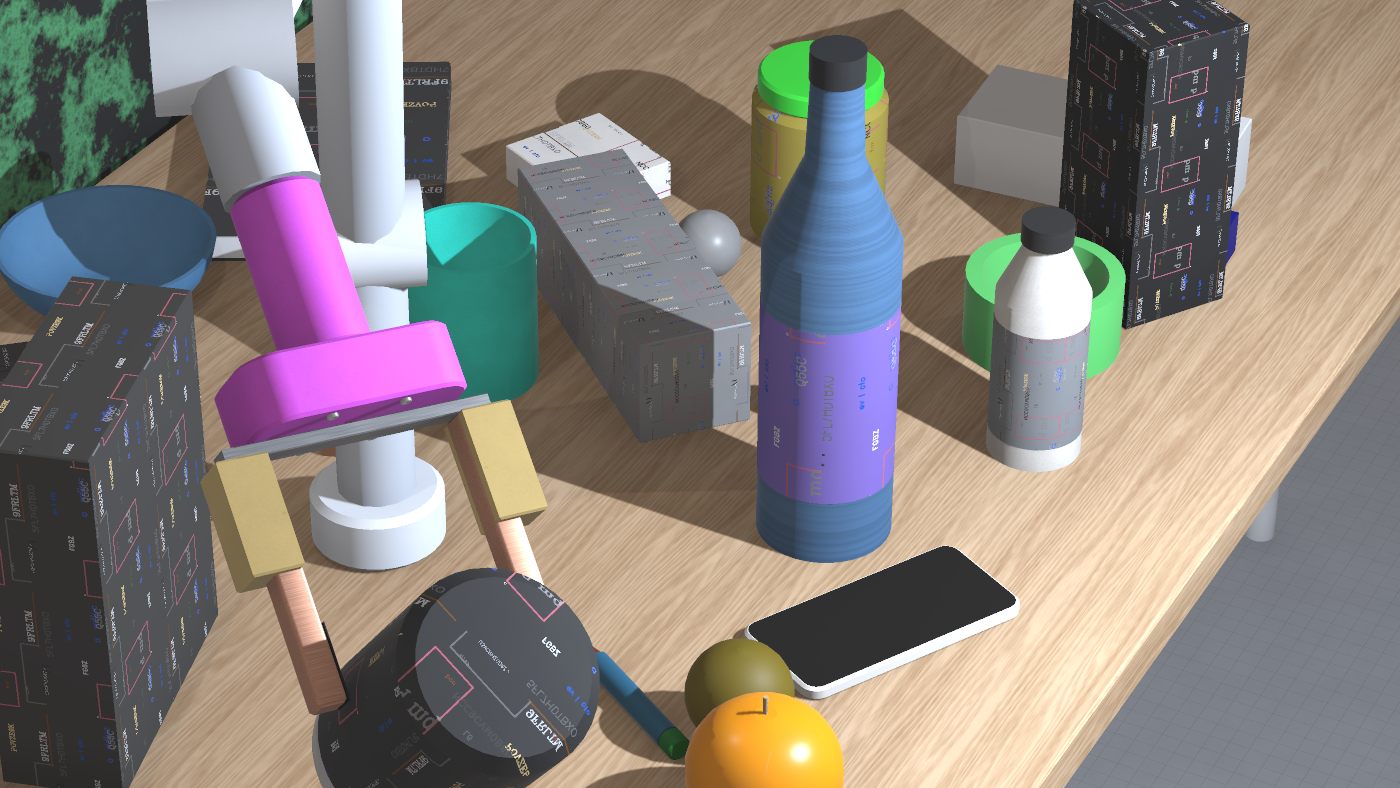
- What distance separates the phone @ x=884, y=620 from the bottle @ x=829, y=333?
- 0.16 meters.
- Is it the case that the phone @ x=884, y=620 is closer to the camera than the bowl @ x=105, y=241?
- Yep.
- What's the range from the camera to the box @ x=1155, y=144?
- 2.18 meters.
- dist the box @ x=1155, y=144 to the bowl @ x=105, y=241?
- 0.65 meters.
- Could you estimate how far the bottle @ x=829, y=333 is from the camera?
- 1.96 meters.
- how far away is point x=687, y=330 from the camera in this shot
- 2.12 meters.
